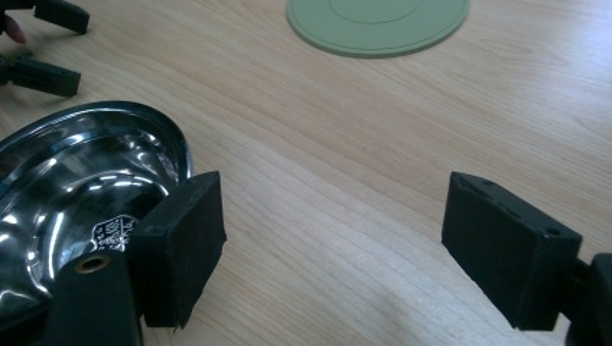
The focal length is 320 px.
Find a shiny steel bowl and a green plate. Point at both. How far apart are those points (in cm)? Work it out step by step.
Shiny steel bowl: pixel (94, 162), depth ≈ 19.5 cm
Green plate: pixel (354, 28), depth ≈ 26.4 cm
Offset across the image ≈ 20.8 cm
Depth offset = 26.4 - 19.5 = 6.9 cm
Distance = √(offset across the image² + depth offset²) = √(20.8² + 6.9²) = 21.9 cm
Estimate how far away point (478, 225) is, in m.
0.083
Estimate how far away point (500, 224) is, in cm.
7.5
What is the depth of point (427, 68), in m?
0.234
